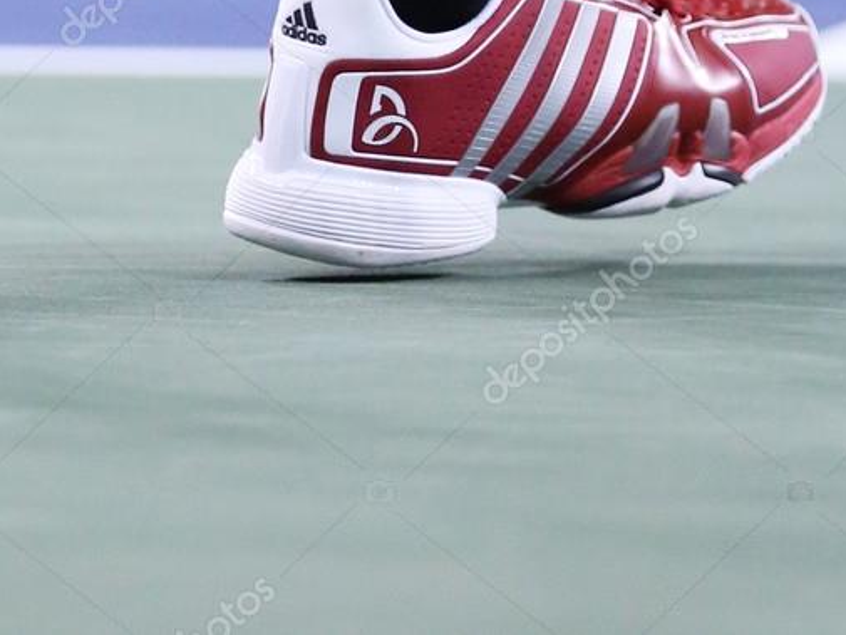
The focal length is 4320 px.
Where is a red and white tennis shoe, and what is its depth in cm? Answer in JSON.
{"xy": [516, 99], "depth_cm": 176.7}
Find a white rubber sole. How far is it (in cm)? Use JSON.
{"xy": [417, 206], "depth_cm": 174.2}
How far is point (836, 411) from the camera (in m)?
1.489
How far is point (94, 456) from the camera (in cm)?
143.4
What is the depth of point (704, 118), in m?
1.813
